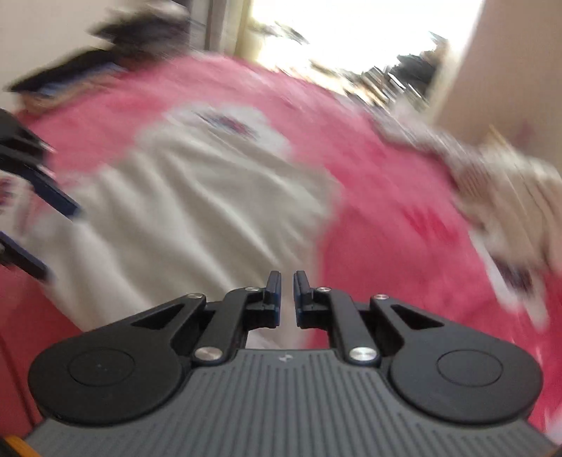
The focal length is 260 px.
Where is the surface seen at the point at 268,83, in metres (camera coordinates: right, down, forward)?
(-0.046, -0.378, 0.659)

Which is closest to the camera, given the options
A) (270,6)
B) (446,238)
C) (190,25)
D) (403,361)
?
(403,361)

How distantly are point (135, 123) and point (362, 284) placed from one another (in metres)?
0.455

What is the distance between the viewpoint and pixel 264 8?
1832mm

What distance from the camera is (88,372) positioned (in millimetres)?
41

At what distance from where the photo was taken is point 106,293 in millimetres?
173

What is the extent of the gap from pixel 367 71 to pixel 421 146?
1970 mm

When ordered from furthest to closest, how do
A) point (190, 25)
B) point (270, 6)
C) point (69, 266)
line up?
point (270, 6) > point (190, 25) > point (69, 266)

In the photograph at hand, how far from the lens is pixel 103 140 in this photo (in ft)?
1.139

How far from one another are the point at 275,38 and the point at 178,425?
2.688 meters

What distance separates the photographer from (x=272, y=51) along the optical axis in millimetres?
2299

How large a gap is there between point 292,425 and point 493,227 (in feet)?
1.765

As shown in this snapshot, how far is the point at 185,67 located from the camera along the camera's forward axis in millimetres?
680

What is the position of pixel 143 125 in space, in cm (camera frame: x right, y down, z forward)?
(-25.5, -17.0, 40.2)

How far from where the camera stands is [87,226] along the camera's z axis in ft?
0.652

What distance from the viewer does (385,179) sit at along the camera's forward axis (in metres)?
0.438

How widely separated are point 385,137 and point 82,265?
597mm

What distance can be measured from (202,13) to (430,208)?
1850 millimetres

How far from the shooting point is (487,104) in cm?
113.6

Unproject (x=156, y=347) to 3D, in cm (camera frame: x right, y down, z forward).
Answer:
(-3.3, 3.3, 5.6)

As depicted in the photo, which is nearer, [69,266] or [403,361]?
[403,361]

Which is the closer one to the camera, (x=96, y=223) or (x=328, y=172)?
(x=96, y=223)

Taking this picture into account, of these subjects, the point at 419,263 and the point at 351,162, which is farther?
the point at 351,162
